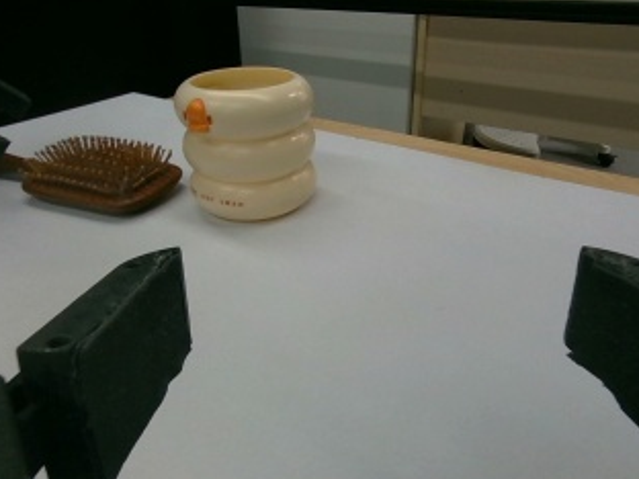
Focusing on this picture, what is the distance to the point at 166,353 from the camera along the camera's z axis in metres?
0.087

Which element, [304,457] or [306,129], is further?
[306,129]

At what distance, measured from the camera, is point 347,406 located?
0.668 ft

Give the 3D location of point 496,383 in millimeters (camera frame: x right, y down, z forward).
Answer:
(86, 70, 211)

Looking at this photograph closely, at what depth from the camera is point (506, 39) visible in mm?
1266

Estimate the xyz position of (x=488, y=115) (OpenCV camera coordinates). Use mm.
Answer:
(548, -401, 1413)

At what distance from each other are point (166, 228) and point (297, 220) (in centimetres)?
10.1

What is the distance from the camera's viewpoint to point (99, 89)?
1.480 m

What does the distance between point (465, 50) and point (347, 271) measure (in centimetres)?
128.8

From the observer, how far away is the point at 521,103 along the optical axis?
1.335m

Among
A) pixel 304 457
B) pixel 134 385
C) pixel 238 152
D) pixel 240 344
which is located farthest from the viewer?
pixel 238 152

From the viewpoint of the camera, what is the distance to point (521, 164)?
0.485m

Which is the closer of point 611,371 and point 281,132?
point 611,371

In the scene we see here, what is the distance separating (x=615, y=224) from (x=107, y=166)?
411 mm

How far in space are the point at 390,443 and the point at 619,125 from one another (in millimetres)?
1370

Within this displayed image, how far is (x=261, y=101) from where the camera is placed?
0.301 metres

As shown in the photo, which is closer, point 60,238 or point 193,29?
point 60,238

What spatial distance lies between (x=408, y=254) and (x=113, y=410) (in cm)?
25.5

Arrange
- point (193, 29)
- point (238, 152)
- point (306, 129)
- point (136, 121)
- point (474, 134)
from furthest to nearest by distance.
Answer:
point (474, 134), point (193, 29), point (136, 121), point (306, 129), point (238, 152)

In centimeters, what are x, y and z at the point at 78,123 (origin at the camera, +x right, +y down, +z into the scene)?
(-30.4, -14.6, 57.3)

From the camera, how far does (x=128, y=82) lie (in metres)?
1.534

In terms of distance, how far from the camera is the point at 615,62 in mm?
1138

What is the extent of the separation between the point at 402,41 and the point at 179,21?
0.725 m
